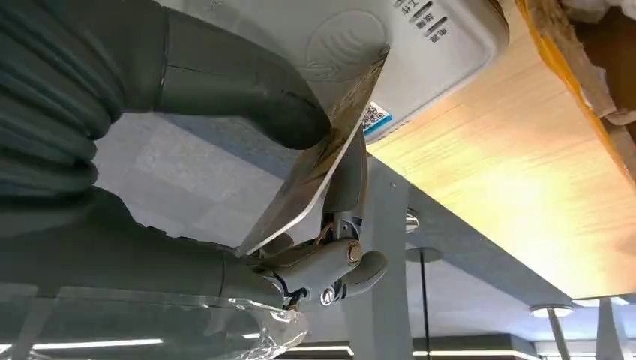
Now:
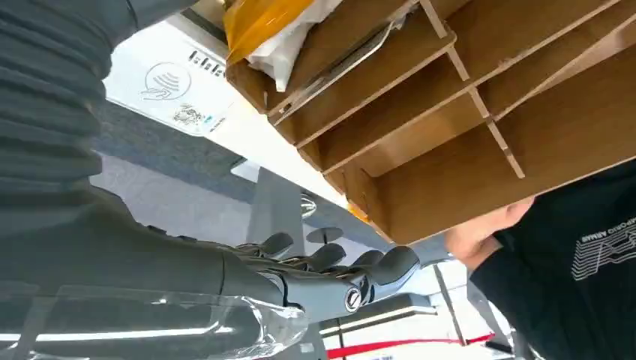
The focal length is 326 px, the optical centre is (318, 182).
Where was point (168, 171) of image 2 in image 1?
[275, 167]
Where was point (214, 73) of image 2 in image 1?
[430, 34]
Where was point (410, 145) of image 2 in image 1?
out of view
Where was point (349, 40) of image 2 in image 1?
out of view
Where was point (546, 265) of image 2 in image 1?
out of view
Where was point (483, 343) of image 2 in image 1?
out of view
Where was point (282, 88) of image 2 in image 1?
out of view
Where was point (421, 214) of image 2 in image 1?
out of view
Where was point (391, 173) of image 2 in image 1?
out of view
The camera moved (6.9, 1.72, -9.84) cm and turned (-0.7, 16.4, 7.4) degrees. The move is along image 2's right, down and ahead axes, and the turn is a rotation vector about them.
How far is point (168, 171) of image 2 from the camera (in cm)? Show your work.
Match in image 1: (275, 167)
Lens distortion: small
With the camera's turn undone = (275, 167) rotated by (0.7, -16.4, -7.4) degrees = (172, 174)
Shift in x = 172 − 168 = 4 px, too small to triangulate
Estimated depth ≈ 157.2 cm
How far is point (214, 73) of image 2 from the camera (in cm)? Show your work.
Match in image 1: (430, 34)
Lens distortion: small
With the camera's turn undone = (430, 34) rotated by (0.7, -16.4, -7.4) degrees = (314, 29)
Shift in x = 314 − 214 = 100 px
Pixels from centre = 314 − 318 = -4 px
Depth = (focal length × move right − pixels from centre × move ahead) ÷ shift = (326 × 6.9 − (-4) × (-9.84)) ÷ 100 = (2249.4 − 39.36) ÷ 100 = 2210.04 ÷ 100 = 22.1 cm
